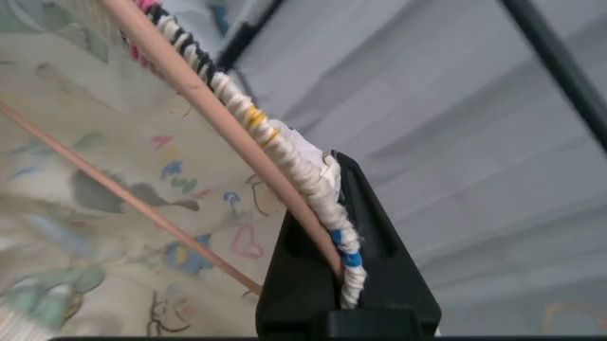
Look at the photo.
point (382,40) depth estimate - 116.4 centimetres.
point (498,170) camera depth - 97.6 centimetres.
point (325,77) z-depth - 134.8 centimetres.
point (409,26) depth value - 109.4 centimetres.
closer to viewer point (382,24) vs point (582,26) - Point (582,26).
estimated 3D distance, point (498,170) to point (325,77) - 76.0 centimetres.
